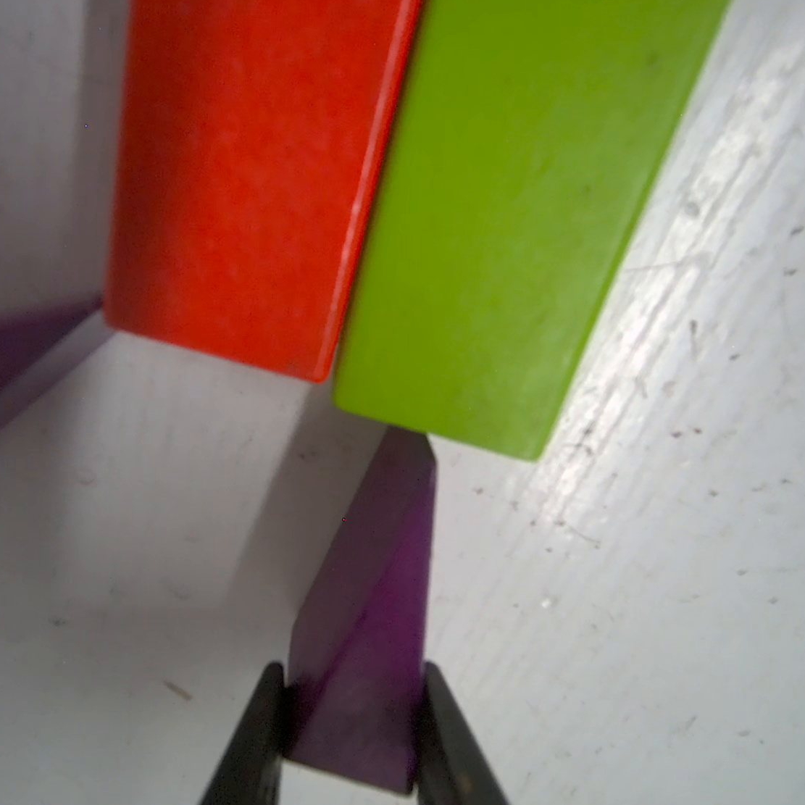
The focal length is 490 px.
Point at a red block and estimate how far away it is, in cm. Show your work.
Position in the image: (262, 66)
Edges: (123, 120), (376, 182)
Apparent span = √((376 - 123)² + (182 - 120)²) = 260 px
Real span ≈ 2.8 cm
Depth = focal length · real span / apparent span = 490 · 2.8 / 260 = 5.3 cm
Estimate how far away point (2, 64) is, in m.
0.08
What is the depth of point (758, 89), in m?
0.07
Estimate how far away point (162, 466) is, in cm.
10.1
